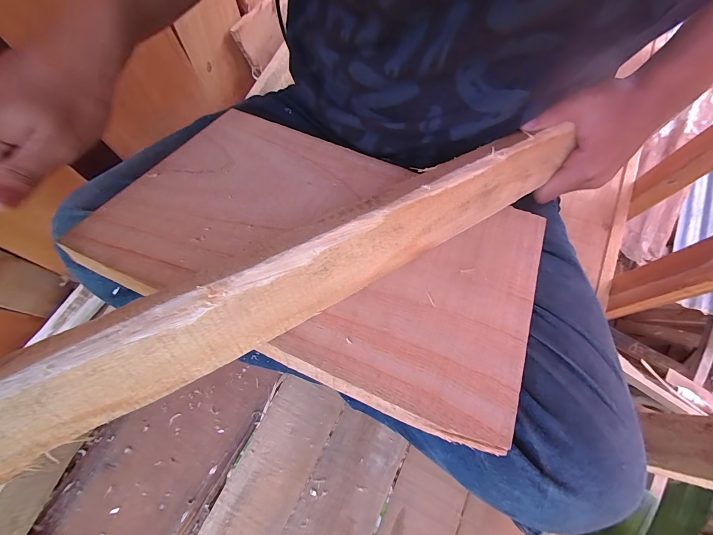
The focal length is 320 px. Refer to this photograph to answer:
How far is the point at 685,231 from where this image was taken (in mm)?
1329

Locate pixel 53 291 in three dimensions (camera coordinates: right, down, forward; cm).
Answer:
(-40.9, 3.2, 43.0)

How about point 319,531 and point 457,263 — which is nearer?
point 457,263

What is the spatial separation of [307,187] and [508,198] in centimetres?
17.1

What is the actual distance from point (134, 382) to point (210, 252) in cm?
9.9

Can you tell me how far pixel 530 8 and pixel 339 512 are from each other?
1.576 ft

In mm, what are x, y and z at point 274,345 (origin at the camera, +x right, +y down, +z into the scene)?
(-50, 48, 194)

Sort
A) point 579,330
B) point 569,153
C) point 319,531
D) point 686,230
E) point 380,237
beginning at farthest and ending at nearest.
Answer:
point 686,230 > point 319,531 > point 569,153 > point 579,330 > point 380,237

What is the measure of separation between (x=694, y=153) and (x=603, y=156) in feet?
1.024

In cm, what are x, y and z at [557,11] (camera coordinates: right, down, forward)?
(10.7, -13.7, 16.9)

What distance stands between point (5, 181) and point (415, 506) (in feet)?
1.556

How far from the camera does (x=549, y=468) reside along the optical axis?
0.193 metres

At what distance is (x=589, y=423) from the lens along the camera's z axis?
0.198 m

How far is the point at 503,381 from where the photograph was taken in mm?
192

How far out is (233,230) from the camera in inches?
9.50

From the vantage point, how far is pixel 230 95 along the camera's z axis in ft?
1.868

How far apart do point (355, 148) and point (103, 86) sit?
7.82 inches

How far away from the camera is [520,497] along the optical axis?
203mm

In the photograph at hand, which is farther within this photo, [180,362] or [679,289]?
[679,289]

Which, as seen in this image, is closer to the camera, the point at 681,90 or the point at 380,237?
the point at 380,237

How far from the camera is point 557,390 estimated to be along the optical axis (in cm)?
21.1

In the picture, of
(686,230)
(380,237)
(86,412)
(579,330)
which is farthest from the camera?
(686,230)

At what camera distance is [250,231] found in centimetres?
24.3
